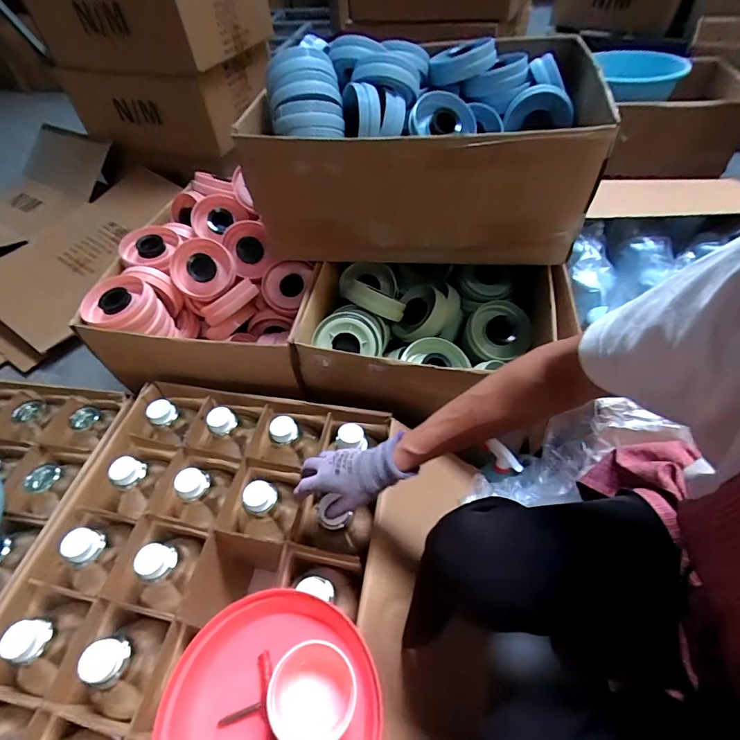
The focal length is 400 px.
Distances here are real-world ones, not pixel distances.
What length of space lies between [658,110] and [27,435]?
1.826 meters

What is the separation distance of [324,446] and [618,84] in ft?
4.764

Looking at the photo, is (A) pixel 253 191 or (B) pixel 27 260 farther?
(B) pixel 27 260

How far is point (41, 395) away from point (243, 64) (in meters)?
1.630

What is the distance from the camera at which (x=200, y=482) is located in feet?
2.134

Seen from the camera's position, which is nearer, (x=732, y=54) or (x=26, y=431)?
(x=26, y=431)

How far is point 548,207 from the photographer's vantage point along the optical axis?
0.667 meters

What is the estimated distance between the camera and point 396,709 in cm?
49.8

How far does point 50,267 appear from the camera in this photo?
1.348 meters

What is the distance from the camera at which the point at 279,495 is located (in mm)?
675

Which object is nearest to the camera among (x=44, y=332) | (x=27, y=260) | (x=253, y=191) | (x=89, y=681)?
(x=89, y=681)

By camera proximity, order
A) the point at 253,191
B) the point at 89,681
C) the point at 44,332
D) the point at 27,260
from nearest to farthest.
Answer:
the point at 89,681 → the point at 253,191 → the point at 44,332 → the point at 27,260

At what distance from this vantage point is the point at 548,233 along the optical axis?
27.86 inches

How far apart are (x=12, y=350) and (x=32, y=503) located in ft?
2.618

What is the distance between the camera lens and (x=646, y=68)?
1.323m

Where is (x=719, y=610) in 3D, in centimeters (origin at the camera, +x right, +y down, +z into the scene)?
(24.4, 16.7, 27.9)

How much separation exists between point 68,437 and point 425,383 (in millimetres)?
663

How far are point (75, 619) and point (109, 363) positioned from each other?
0.472m

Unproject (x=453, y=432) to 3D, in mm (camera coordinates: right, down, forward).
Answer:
(92, 69, 441)

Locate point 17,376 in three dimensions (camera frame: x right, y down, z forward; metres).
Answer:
(-1.051, 0.020, 1.193)

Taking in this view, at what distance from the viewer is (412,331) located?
2.819 ft

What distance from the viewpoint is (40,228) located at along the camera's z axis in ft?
4.891

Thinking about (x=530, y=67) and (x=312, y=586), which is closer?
(x=312, y=586)
